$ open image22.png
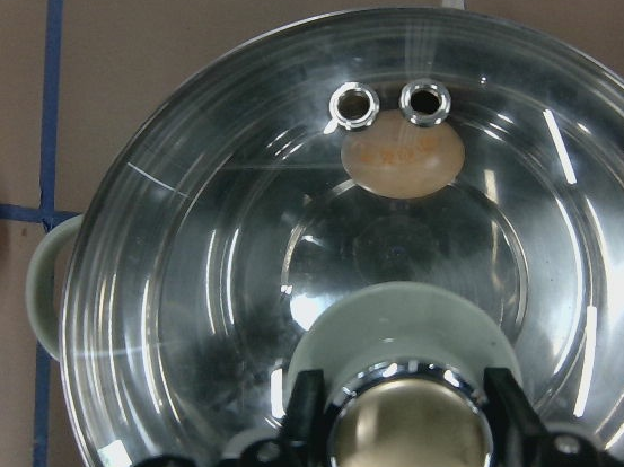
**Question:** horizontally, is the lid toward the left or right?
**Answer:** Right

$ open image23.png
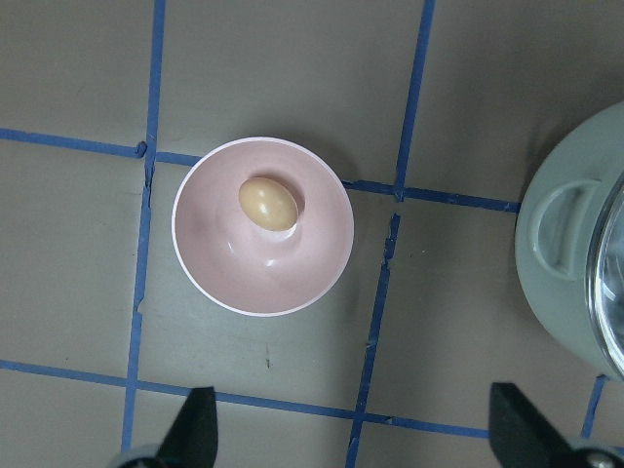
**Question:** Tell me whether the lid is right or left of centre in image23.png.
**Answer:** Right

